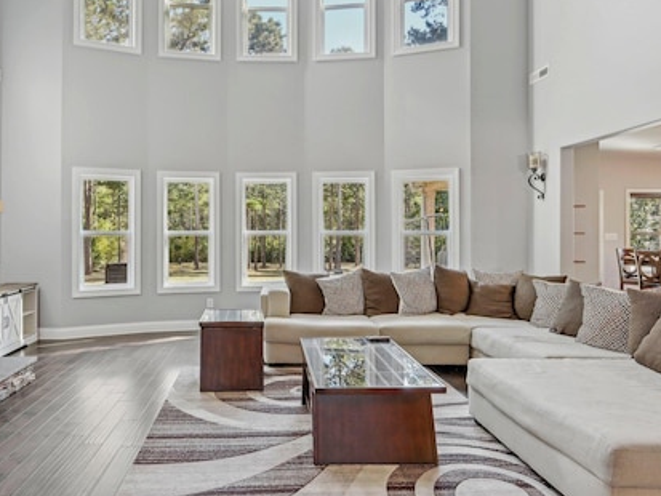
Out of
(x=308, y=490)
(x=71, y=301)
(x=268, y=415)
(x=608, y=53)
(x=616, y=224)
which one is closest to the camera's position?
(x=308, y=490)

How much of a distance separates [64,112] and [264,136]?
2532 mm

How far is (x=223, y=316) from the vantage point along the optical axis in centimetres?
519

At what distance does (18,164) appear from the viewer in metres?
6.69

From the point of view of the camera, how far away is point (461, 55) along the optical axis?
7.59m

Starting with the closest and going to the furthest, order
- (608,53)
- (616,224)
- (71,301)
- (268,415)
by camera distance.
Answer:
(268,415), (608,53), (71,301), (616,224)

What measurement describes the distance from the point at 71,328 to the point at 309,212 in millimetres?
3374

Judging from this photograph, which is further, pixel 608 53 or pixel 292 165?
pixel 292 165

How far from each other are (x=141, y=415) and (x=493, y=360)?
8.20 feet

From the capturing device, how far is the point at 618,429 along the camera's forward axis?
2794mm

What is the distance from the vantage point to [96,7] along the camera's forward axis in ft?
23.2

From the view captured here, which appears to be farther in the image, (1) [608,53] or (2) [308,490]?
(1) [608,53]

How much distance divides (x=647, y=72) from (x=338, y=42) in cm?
392

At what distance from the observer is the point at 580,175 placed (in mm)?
6887

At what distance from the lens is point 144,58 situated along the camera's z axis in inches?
287

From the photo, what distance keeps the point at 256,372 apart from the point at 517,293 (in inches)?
112

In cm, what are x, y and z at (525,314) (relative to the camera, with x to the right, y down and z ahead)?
(190, 65, 610)

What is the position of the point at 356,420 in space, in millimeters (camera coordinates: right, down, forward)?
(136, 977, 3435)

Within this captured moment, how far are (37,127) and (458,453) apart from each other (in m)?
5.88

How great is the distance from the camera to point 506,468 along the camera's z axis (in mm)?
3478

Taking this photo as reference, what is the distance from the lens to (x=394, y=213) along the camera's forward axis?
7.91 metres

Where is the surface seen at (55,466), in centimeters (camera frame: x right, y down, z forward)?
(-157, 124, 325)

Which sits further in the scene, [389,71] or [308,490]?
[389,71]
